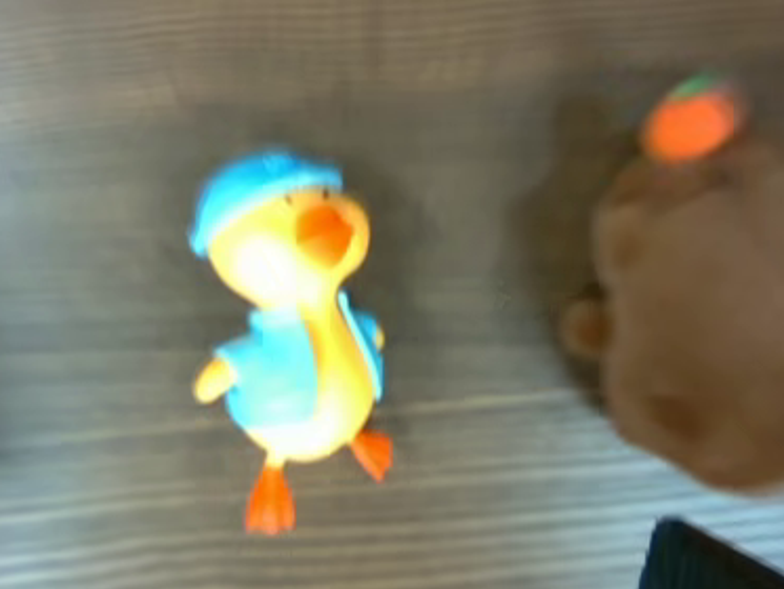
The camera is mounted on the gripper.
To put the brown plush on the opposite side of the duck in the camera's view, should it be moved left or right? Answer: left
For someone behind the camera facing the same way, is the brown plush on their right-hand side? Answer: yes
